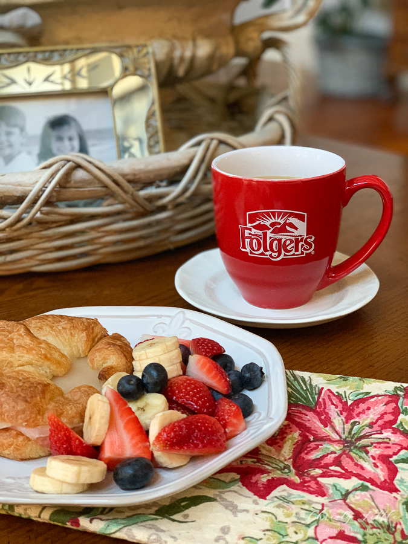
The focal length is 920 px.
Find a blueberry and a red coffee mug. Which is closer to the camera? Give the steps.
Blueberry: at (133, 473), depth ≈ 46.9 cm
Red coffee mug: at (286, 220), depth ≈ 61.2 cm
Compare the depths: 46.9 < 61.2
Closer: blueberry
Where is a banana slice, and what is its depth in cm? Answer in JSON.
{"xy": [53, 483], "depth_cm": 46.5}
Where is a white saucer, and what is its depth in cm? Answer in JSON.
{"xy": [234, 309], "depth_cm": 64.6}
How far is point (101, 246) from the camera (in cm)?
72.0
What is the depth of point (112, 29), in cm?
84.5
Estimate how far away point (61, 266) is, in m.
0.717
